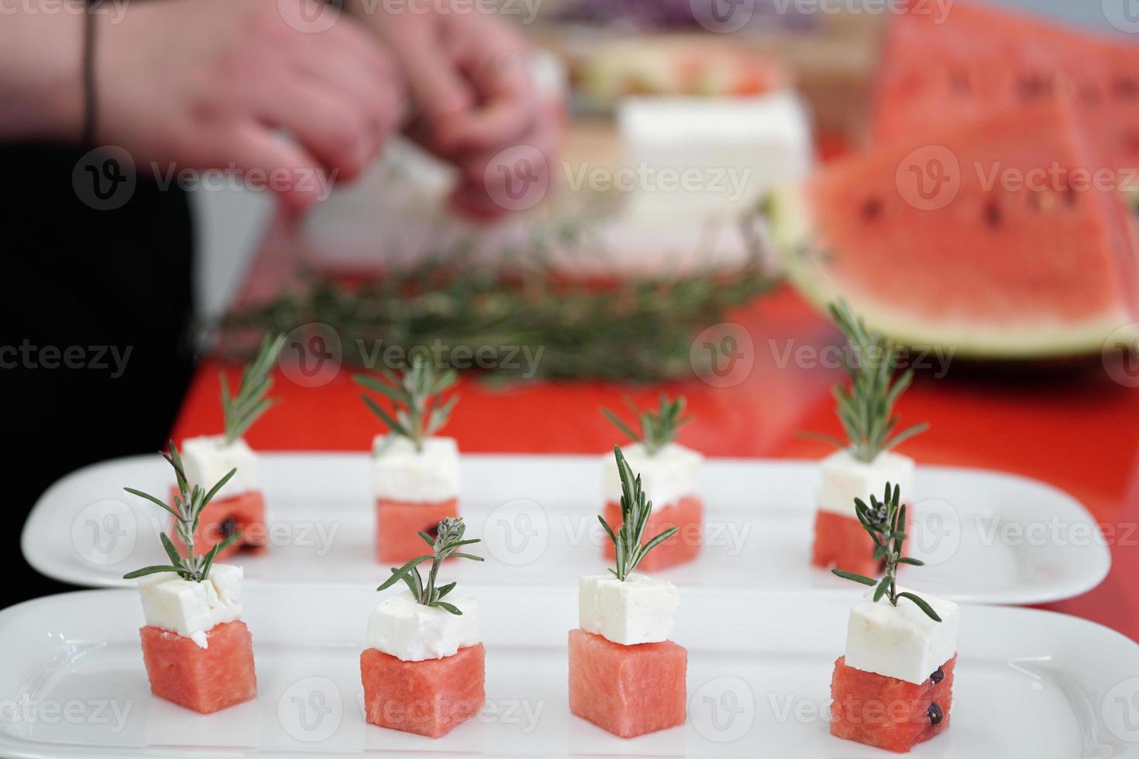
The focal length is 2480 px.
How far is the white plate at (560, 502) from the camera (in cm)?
70.0
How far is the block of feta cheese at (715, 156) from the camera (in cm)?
108.9
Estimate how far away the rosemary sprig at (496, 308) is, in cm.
84.7
